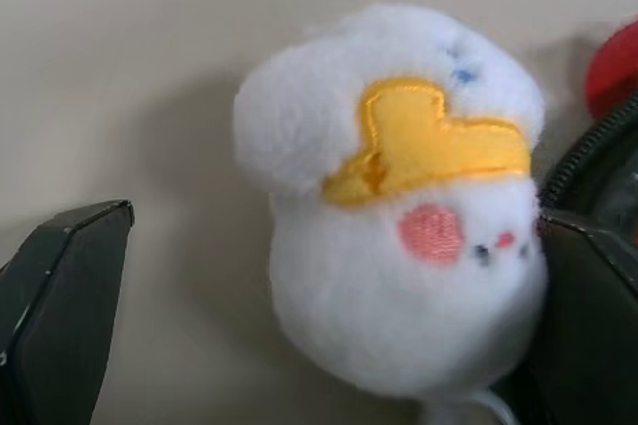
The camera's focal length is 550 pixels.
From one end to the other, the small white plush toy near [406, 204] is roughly 64 millimetres.
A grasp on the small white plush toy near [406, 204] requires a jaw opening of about 42 millimetres.
